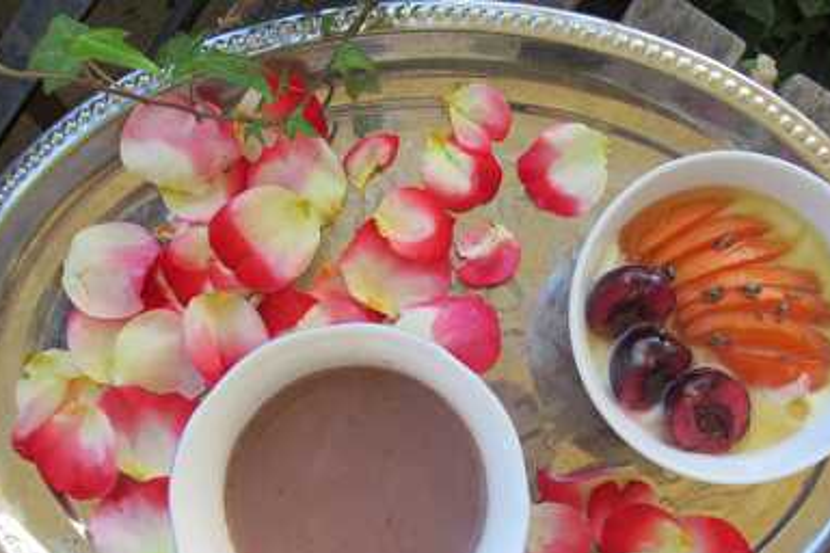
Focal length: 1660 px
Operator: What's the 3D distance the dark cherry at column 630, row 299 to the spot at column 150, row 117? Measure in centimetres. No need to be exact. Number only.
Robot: 16
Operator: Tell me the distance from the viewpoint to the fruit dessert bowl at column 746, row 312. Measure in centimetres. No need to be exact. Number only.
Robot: 51
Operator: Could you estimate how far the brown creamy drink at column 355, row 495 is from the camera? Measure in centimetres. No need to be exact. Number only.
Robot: 51
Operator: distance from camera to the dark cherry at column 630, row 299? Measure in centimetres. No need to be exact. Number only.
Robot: 50
